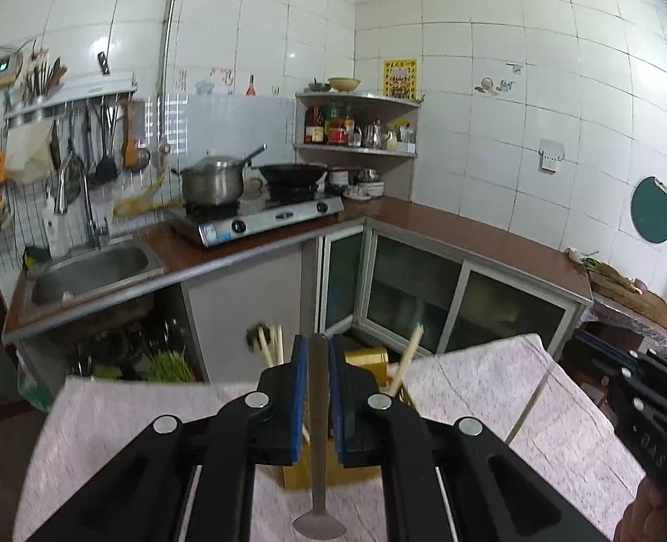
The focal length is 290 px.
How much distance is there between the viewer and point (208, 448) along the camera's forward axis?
5.7 cm

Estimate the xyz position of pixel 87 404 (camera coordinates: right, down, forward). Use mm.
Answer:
(-411, 228, 329)

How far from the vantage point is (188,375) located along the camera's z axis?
3.224 feet

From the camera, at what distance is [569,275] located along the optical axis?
977mm

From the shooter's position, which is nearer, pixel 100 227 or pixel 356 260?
pixel 100 227

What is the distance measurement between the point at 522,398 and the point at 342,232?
40.39 inches

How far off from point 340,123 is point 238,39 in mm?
767

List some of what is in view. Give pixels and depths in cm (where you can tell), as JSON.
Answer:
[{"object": "metal spoon", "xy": [318, 450]}, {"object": "holder", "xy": [368, 359], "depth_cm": 32.2}, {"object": "table", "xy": [485, 387], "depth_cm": 47.6}]

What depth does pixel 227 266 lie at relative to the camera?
38.57 inches

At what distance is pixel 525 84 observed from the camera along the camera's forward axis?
1108 mm

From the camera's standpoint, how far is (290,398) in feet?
0.262

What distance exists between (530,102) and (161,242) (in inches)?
74.94

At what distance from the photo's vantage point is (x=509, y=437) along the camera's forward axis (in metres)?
0.369

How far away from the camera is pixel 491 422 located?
40.3cm

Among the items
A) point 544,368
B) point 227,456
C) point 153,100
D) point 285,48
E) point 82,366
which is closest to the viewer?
point 227,456

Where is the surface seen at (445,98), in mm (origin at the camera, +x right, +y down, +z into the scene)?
(682, -1029, 1459)

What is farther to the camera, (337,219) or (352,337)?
(352,337)

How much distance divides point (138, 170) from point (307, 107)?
1.063m
